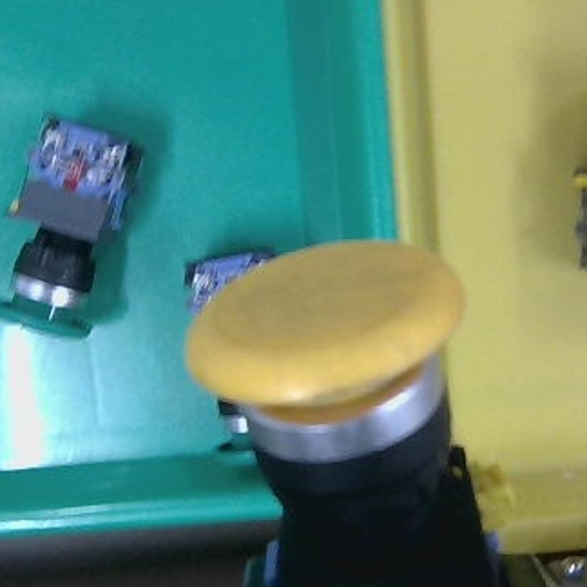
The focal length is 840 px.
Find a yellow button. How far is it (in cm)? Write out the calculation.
Position in the image: (334, 319)
Endpoints: (186, 360), (460, 291)
Span in the image = sqrt((460 - 186)^2 + (360 - 291)^2) = 283 px
Real span: about 4.0 cm
Depth = focal length * real span / span in the image = 840 * 4.0 / 283 = 11.9 cm
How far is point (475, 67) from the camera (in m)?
0.339
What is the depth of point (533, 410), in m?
0.353
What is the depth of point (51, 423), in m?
0.348
